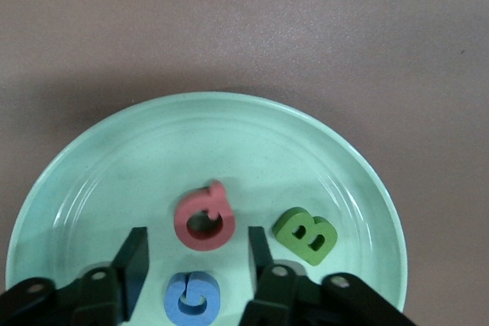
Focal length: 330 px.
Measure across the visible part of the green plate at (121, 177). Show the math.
Actual span: about 17.5 cm
Opposite edges: (21, 208), (395, 208)
Span in the image = 395 - 21 = 374 px
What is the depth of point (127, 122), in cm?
15.3
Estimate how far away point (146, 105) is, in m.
0.14
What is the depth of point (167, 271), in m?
0.18
